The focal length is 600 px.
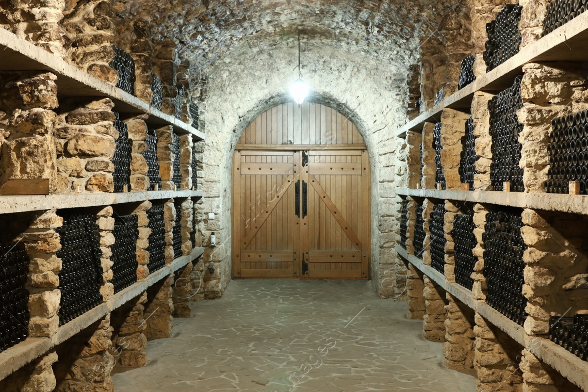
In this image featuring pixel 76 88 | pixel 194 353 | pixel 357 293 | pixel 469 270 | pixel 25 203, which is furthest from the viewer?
pixel 357 293

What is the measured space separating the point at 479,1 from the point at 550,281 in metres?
3.20

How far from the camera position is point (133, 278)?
6760 millimetres

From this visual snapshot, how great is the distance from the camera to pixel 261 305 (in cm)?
1004

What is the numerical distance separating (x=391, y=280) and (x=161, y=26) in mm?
5875

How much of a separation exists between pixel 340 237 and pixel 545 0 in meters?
8.59

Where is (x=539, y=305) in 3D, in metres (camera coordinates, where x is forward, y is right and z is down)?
(4.27, 1.74, 0.78)

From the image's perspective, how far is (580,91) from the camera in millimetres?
4325

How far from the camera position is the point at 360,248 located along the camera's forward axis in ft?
41.2

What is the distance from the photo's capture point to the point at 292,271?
12.6 meters

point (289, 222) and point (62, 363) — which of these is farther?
point (289, 222)

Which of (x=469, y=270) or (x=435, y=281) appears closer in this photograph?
(x=469, y=270)

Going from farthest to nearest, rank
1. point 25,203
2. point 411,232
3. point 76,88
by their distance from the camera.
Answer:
1. point 411,232
2. point 76,88
3. point 25,203

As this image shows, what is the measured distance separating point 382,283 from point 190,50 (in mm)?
5189

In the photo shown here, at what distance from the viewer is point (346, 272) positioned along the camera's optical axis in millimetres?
12607

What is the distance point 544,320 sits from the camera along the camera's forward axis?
4.25m

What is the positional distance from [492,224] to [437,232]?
6.85 ft

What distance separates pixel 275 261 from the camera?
12.7 meters

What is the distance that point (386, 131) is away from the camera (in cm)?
1064

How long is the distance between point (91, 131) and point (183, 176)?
387cm

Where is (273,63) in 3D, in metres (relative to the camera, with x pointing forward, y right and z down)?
(10.59, -0.37, -2.38)

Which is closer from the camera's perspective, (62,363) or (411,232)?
(62,363)

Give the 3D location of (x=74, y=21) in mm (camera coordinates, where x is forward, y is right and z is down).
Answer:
(5600, -2088, -1661)
